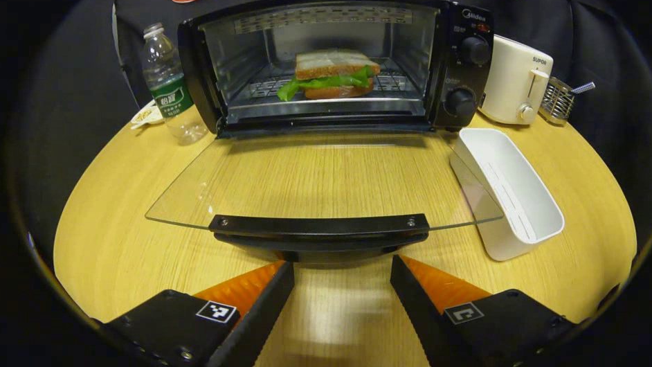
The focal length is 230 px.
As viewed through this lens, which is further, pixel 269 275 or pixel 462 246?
pixel 462 246

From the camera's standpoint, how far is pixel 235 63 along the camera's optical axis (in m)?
0.239

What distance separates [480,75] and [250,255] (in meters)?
0.303

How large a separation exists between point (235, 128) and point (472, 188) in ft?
0.895

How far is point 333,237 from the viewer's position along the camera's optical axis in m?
0.126

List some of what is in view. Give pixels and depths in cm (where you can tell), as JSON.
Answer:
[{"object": "metal holder", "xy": [557, 101]}, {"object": "water bottle", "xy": [167, 86]}, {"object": "white toaster", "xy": [517, 86], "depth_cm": 19.5}, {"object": "small dish", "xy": [146, 115]}, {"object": "black electric oven", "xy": [461, 51], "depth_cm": 14.8}, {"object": "sandwich", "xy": [329, 73], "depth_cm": 22.0}]

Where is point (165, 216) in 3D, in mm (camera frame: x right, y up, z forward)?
(-188, -48, 207)

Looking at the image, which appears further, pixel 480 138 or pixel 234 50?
pixel 234 50

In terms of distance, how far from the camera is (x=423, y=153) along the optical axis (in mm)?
234

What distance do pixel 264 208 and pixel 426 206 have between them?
0.496ft

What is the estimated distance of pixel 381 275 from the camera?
6.01 inches

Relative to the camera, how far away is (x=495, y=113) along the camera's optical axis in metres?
0.251

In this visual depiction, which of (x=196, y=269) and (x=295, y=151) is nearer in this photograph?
(x=196, y=269)

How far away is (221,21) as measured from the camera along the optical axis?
0.476 ft

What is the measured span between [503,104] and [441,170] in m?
0.183

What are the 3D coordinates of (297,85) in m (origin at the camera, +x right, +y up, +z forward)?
(-0.035, 0.124, 0.225)

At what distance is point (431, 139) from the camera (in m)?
0.247

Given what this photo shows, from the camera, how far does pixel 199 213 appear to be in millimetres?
207
